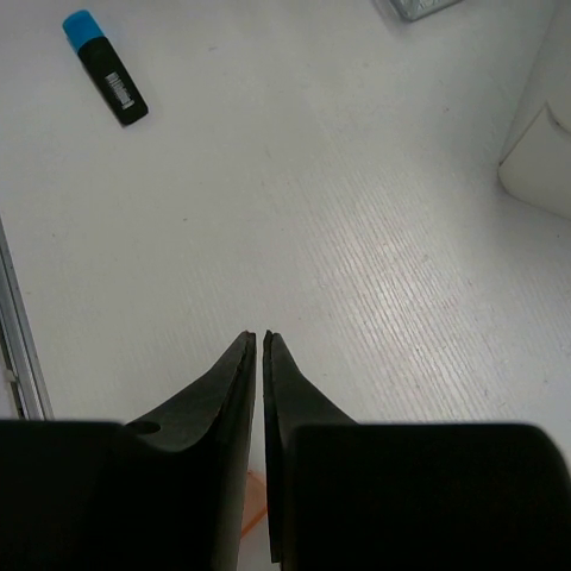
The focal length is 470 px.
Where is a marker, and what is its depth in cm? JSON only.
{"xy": [93, 48], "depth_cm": 36.3}
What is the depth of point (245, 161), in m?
0.35
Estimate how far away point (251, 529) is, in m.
0.06
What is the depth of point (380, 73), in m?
0.35
